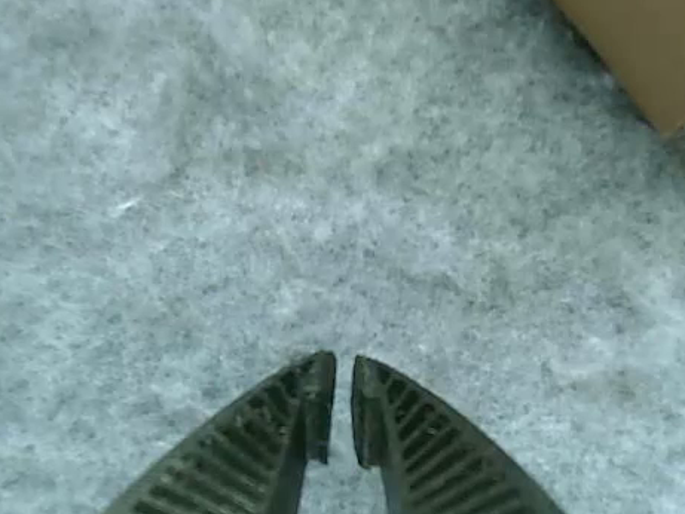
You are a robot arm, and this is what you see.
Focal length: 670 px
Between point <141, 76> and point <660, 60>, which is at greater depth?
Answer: Point <141, 76>
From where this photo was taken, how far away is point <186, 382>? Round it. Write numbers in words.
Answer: Fourteen centimetres
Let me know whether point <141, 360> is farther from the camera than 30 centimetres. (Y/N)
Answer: N
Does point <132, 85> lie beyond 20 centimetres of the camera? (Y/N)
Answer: N
